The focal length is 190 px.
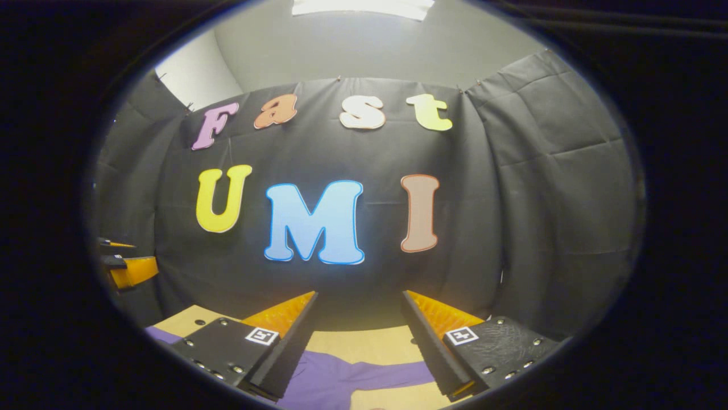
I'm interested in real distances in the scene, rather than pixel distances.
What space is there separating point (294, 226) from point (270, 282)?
261mm

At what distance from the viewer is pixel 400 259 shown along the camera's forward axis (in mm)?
639

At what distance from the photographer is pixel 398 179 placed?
0.688 m

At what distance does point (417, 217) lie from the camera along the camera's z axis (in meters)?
0.665

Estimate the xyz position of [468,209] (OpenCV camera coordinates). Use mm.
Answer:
(449, 1, 699)

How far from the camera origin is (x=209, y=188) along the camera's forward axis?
57.2 centimetres

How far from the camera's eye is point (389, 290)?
620 mm

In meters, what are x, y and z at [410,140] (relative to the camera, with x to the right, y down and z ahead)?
(0.204, -0.349, 0.742)

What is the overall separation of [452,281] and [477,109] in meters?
1.125

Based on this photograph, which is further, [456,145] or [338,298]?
[456,145]

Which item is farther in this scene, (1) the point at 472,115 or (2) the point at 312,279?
(1) the point at 472,115

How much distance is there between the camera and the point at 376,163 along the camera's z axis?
0.695 m

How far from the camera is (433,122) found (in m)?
0.783

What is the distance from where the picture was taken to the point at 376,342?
50.5 cm

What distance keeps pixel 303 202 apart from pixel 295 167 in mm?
175

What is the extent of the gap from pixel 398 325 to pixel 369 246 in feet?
1.398

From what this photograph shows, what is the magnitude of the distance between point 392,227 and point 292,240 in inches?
14.06

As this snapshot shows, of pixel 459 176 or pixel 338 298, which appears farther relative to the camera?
pixel 459 176

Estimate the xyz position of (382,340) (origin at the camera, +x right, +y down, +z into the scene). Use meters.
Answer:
(0.066, 0.558, 0.516)

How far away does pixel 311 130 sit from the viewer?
0.712 metres

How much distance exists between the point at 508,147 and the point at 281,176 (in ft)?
3.448
